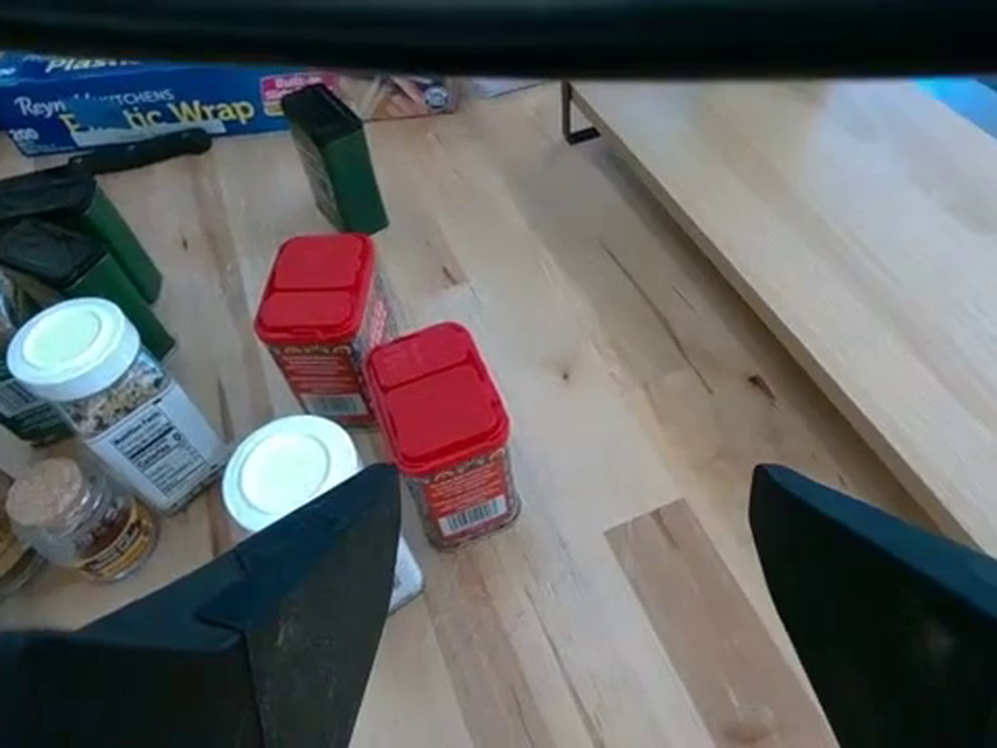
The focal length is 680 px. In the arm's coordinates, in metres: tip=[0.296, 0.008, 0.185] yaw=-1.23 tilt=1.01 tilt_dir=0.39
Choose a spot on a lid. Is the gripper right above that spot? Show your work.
Lid: at (298, 458)
Where the gripper would land: (579, 726)
Offset right in the image ≈ -0.089 m
Offset up in the image ≈ 0.062 m
Image right, in the arm's axes = (cos(yaw), sin(yaw)) = (cos(-1.23), sin(-1.23)) = (0.334, -0.942)
Image up, in the arm's axes = (-sin(yaw), cos(yaw)) = (0.942, 0.334)
Move = offset right · image right + offset up · image up = -0.089 · (0.334, -0.942) + 0.062 · (0.942, 0.334) = (0.029, 0.105) m
Target = tip + move = (0.296, 0.008) + (0.029, 0.105) = (0.325, 0.113) m
Length of the move = √(0.029² + 0.105²) = 0.109 m
Lined up (within 0.02 m)? 0.109 ≥ 0.02, so no
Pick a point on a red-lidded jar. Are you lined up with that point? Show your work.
Red-lidded jar: at (435, 395)
Where the gripper would land: (579, 726)
Offset right in the image ≈ -0.051 m
Offset up in the image ≈ 0.104 m
Image right, in the arm's axes = (cos(yaw), sin(yaw)) = (cos(-1.23), sin(-1.23)) = (0.334, -0.942)
Image up, in the arm's axes = (-sin(yaw), cos(yaw)) = (0.942, 0.334)
Move = offset right · image right + offset up · image up = -0.051 · (0.334, -0.942) + 0.104 · (0.942, 0.334) = (0.081, 0.083) m
Target = tip + move = (0.296, 0.008) + (0.081, 0.083) = (0.377, 0.091) m
Length of the move = √(0.081² + 0.083²) = 0.116 m
Lined up (within 0.02 m)? 0.116 ≥ 0.02, so no
